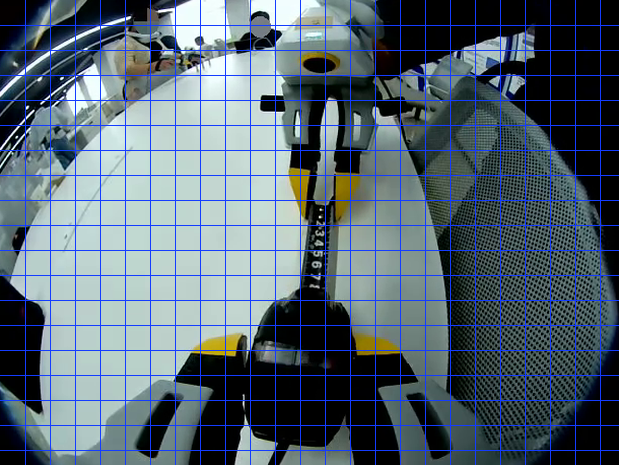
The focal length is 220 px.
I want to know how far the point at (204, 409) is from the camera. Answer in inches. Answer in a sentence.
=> Seen from the camera, the point at (204, 409) lies at a depth of 1.7 inches.
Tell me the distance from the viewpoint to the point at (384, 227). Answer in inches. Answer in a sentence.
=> The camera is separated from the point at (384, 227) by 8.2 inches.
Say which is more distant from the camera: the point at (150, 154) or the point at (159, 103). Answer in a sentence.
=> As for the point at (150, 154) and the point at (159, 103), the farther away is the point at (159, 103).
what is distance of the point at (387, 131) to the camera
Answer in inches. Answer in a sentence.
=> The photo places the point at (387, 131) at a depth of 12.6 inches.
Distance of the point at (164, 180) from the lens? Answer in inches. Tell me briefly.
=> The depth of the point at (164, 180) is 10.5 inches.
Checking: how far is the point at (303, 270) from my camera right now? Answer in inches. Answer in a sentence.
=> Looking through the camera, the point at (303, 270) is about 7.1 inches away.
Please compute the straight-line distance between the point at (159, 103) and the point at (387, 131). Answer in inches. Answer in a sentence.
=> A straight line from the point at (159, 103) to the point at (387, 131) would be 31.5 inches long.
